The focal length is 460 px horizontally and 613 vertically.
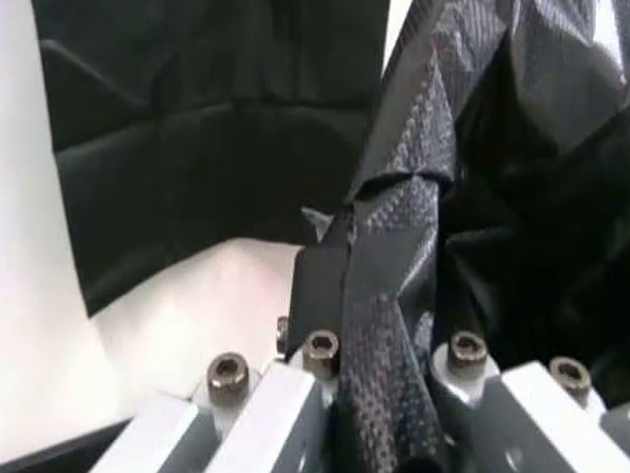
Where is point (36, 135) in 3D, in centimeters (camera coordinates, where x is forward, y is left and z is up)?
(38.8, 23.0, 6.3)

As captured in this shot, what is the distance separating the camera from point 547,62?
0.12 metres

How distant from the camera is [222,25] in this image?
39.6 cm

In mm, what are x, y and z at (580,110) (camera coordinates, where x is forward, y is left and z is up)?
(125, -74, 26)

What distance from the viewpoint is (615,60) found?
0.12 m

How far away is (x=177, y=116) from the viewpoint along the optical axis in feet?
1.34

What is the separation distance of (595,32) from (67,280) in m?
0.45

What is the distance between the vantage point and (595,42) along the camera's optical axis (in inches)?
4.79

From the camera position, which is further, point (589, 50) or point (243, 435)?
point (589, 50)

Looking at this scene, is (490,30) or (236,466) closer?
(236,466)

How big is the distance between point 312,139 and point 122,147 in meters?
0.17

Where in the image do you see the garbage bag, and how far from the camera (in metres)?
(393, 322), 0.094 metres

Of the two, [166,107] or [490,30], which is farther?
[166,107]

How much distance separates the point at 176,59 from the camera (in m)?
0.39

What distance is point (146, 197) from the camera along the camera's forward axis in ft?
1.36

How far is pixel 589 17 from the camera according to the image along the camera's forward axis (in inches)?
4.81

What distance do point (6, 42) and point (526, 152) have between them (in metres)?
0.38
